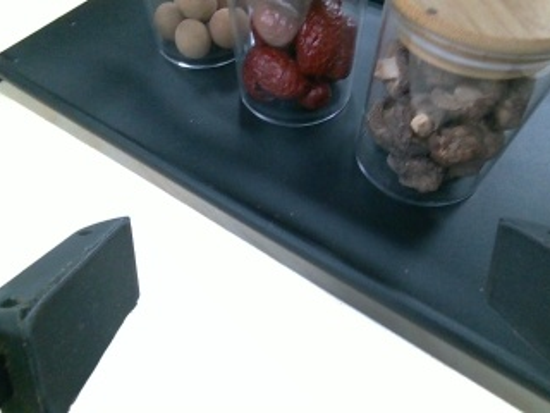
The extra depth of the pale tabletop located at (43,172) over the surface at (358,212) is 26 millimeters.
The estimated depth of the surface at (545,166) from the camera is 184 millimeters.
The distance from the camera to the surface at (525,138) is 194 millimeters.
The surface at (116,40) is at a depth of 246 millimeters.
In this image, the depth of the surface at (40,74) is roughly 229 millimeters.
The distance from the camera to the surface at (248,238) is 175 millimeters.
